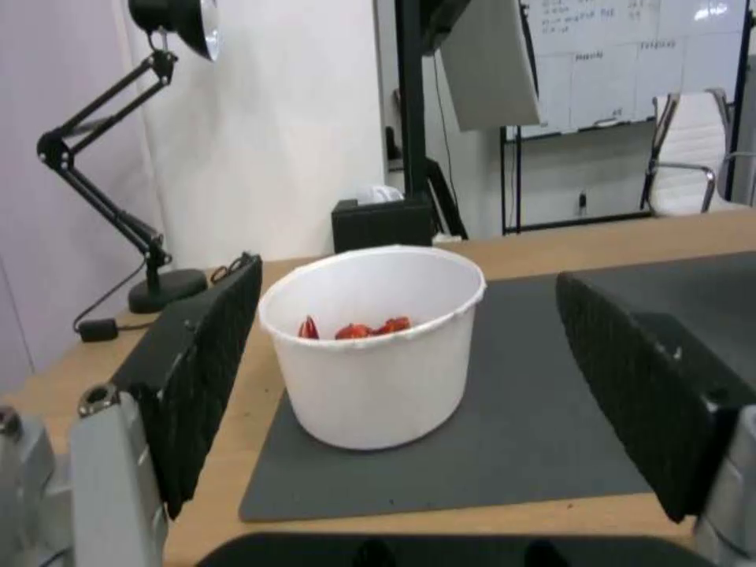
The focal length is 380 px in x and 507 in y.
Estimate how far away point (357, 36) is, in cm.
79.8
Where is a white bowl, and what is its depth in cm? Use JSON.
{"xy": [374, 392], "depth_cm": 31.6}
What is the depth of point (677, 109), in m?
2.27
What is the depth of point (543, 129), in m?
2.78
